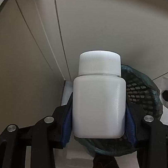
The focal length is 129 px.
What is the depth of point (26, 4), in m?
0.173
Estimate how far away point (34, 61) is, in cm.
26.4
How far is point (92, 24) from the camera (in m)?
0.256
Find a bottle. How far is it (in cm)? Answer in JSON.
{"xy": [98, 101], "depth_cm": 8.8}
